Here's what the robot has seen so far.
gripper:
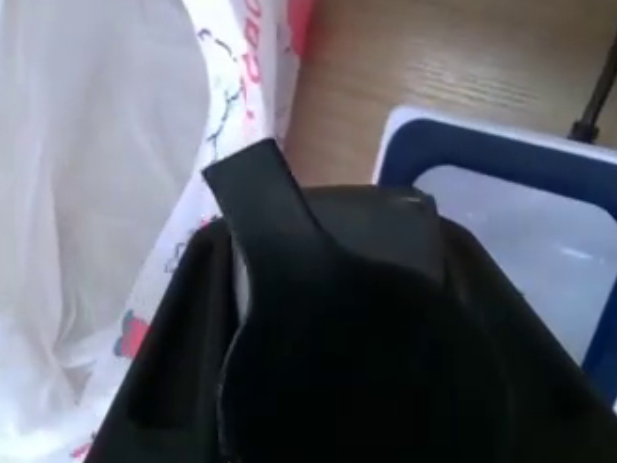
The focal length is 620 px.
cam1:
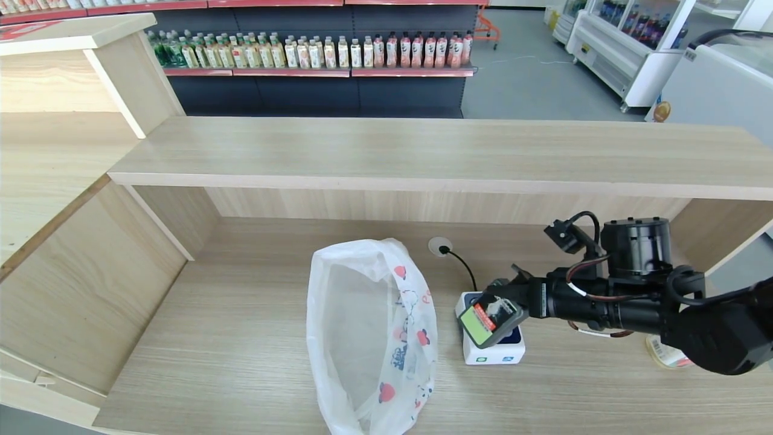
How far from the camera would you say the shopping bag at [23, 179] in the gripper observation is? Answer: 14.3in
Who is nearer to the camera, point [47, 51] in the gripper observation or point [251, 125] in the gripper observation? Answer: point [251, 125] in the gripper observation
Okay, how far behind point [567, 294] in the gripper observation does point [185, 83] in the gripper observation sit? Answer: 6.7in
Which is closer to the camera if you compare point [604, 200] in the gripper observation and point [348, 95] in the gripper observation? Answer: point [604, 200] in the gripper observation
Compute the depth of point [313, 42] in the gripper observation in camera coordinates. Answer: 11.9in
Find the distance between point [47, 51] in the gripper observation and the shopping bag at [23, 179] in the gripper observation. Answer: 3.0in
